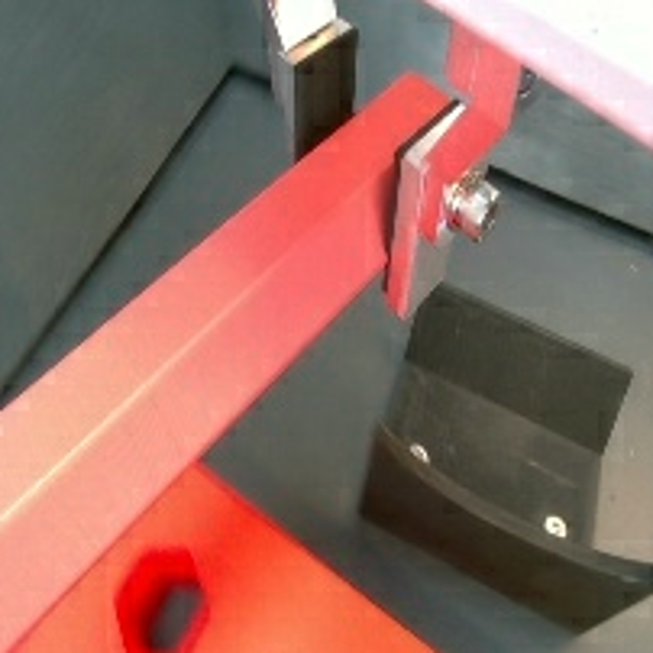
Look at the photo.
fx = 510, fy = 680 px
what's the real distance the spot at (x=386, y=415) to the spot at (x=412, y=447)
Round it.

Approximately 1in

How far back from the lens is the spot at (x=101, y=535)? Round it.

Approximately 4in

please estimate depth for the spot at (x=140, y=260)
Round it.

Approximately 13in

